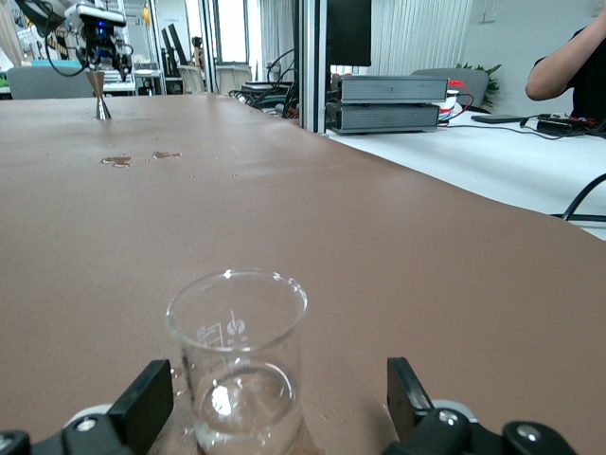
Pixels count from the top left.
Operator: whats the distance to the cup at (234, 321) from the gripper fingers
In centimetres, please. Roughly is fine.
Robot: My estimate: 6 centimetres.
